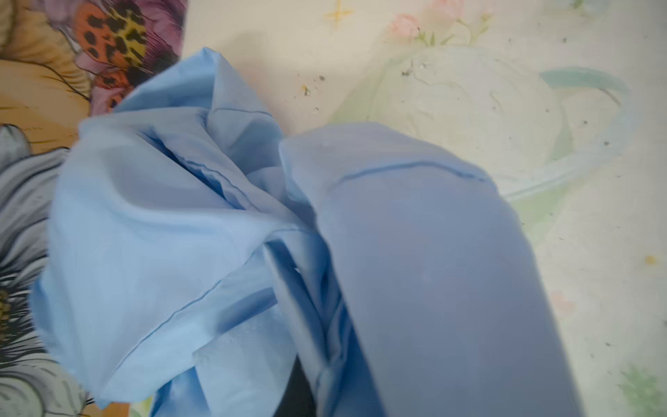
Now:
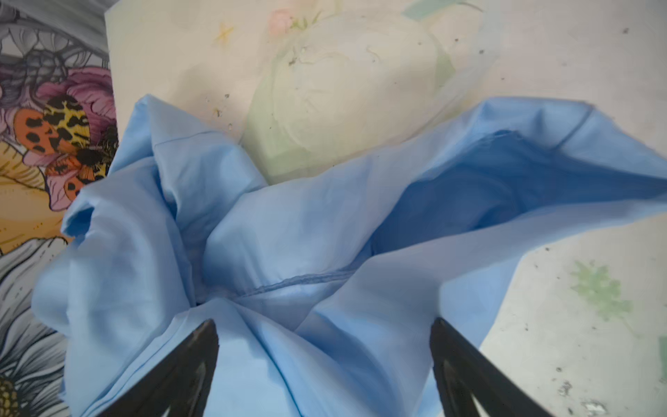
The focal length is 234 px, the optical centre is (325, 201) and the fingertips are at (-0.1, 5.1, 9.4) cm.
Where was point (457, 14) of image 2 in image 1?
[593, 97]
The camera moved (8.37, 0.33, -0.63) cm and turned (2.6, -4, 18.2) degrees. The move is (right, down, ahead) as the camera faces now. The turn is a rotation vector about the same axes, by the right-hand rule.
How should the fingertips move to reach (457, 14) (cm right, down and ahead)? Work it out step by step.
Same point in image 1: (593, 97)
Lens distortion: small
Corrected for the turn = (593, 97) rotated by (-2.6, 4, -18.2) degrees = (577, 17)
Shift in x = 577 - 457 = 120 px
Pixels from centre = 577 - 325 = 252 px
Depth = (focal length · move right - pixels from centre · move ahead) / shift = (234 · 8.37 - 252 · (-0.63)) / 120 = (1958.58 - (-158.76)) / 120 = 2117.34 / 120 = 17.6 cm
Right of the camera ≈ 9.9 cm
Down from the camera ≈ -13.1 cm
From the fingertips = (right, down, depth) - fingertips = (9.9, -13.1, 17.6) - (-0.1, 5.1, 9.4) = (10.0, -18.2, 8.2) cm
Between the fingers? no
